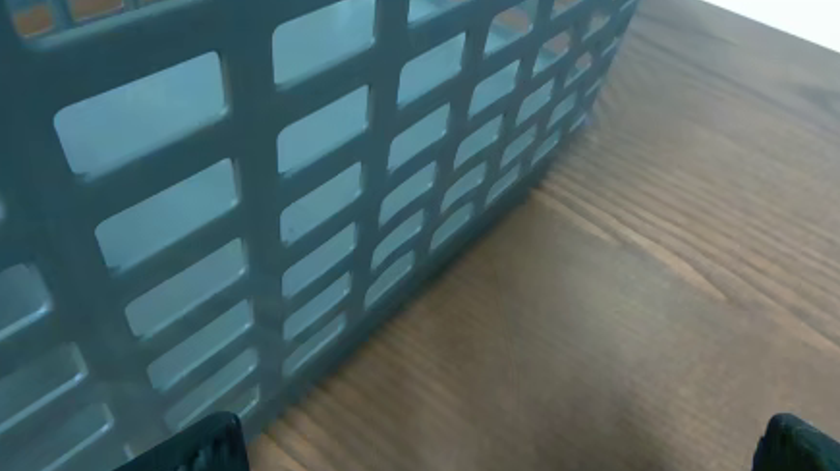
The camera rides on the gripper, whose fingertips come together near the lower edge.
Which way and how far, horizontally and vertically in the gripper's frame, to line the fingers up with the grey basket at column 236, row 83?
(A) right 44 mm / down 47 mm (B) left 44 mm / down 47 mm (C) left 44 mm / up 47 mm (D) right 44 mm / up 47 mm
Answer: C
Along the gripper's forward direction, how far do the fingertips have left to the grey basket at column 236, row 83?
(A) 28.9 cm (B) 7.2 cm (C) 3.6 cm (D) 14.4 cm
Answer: C
